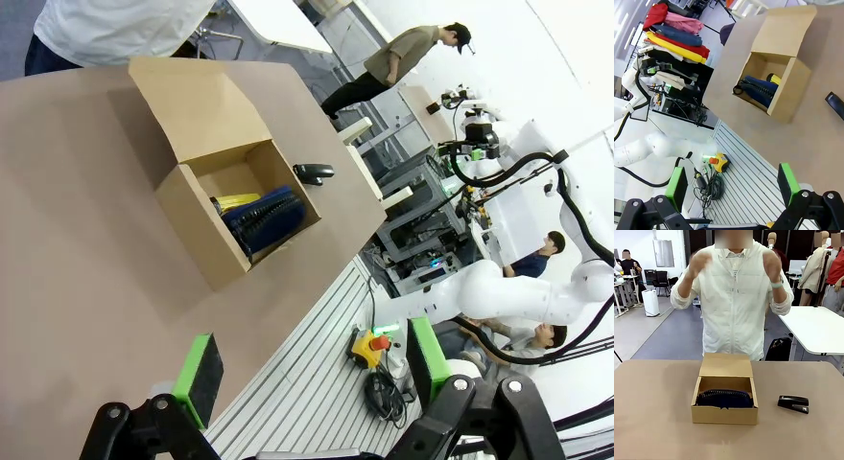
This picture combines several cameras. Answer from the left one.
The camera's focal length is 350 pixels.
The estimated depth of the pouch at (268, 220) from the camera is 54cm.
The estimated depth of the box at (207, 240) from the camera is 48cm.
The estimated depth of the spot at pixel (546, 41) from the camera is 276cm.
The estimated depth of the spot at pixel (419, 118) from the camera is 220cm.
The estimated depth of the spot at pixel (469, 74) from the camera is 335cm.
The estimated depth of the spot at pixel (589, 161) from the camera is 294cm.
